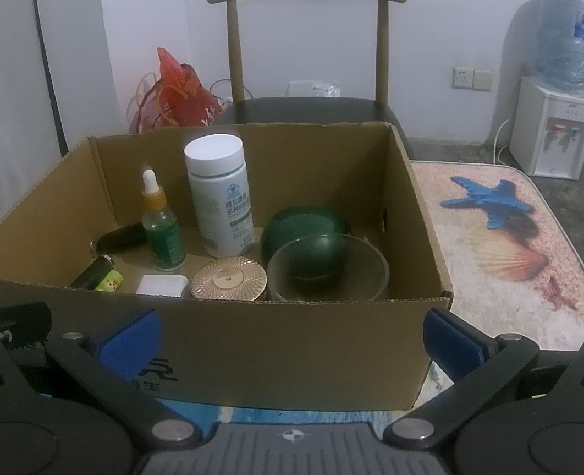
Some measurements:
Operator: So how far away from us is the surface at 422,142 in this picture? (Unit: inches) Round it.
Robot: approx. 64 inches
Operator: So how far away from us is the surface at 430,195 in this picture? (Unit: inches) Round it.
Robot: approx. 18 inches
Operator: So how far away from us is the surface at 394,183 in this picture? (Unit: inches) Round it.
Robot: approx. 13 inches
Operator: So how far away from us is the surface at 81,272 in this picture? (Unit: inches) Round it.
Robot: approx. 14 inches
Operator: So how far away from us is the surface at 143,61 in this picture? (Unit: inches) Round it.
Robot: approx. 49 inches
